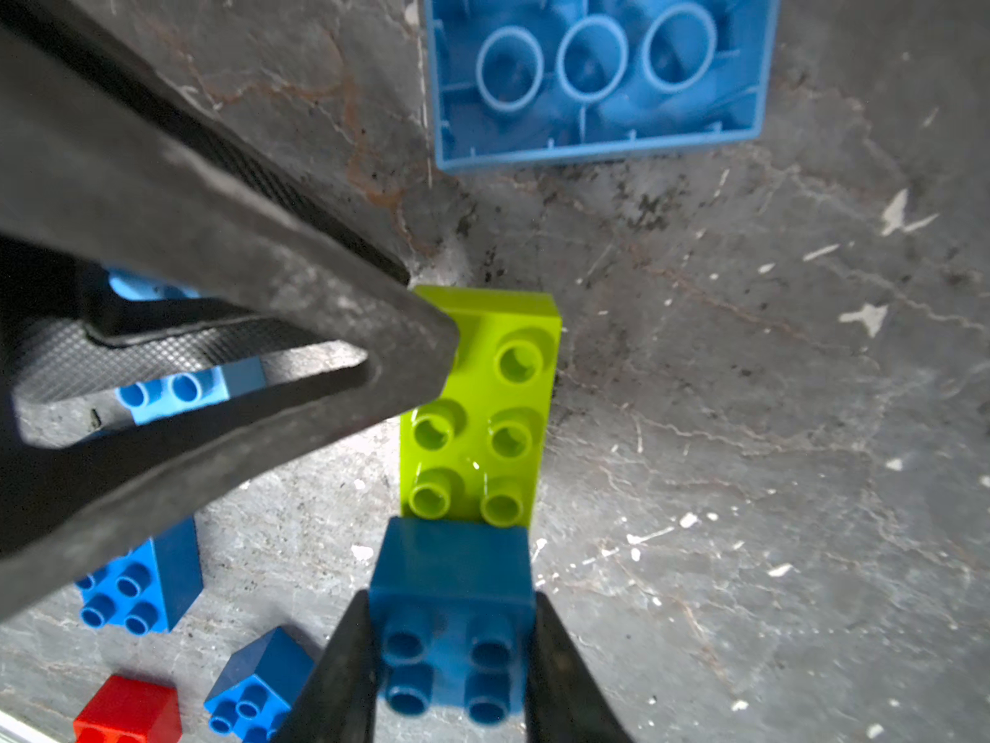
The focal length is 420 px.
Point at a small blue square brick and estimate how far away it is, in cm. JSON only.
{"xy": [451, 602], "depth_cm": 7.8}
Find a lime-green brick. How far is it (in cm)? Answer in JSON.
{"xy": [473, 439], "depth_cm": 8.8}
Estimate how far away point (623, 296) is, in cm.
11.6
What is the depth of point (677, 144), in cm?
8.2
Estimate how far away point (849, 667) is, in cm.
15.2
